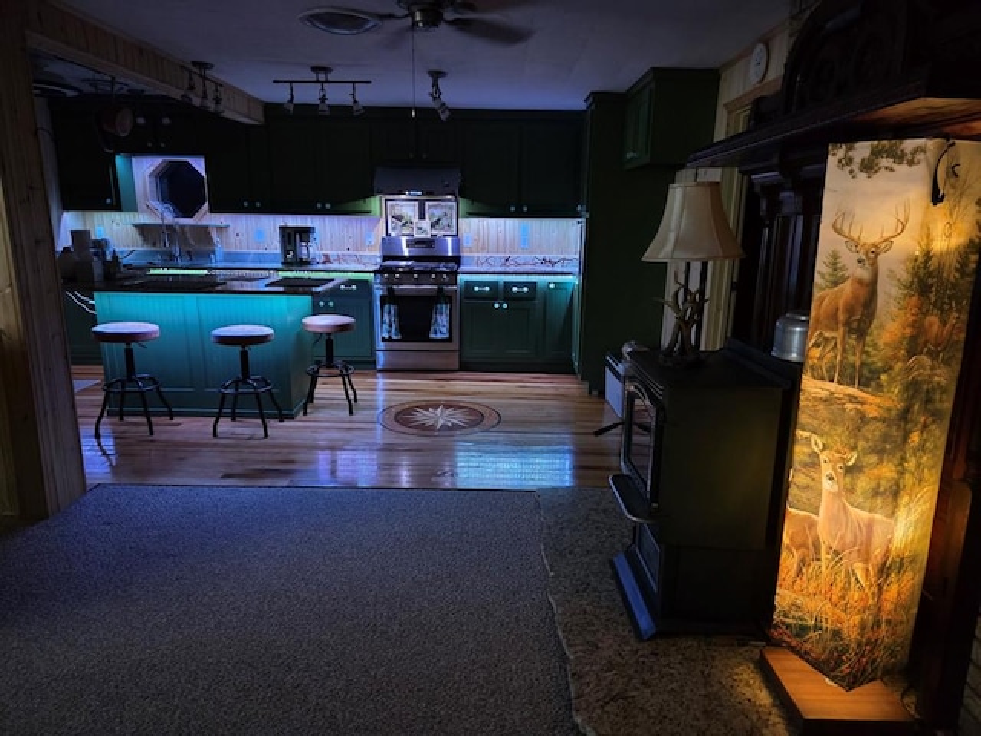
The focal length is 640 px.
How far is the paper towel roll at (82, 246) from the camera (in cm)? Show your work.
Edges: (80, 229), (80, 259)
Physical size ≈ 21.4 cm
Apparent size = 259 − 229 = 30 px
Depth = focal length × physical size ÷ apparent size = 640 × 21.4 ÷ 30 = 456.5 cm
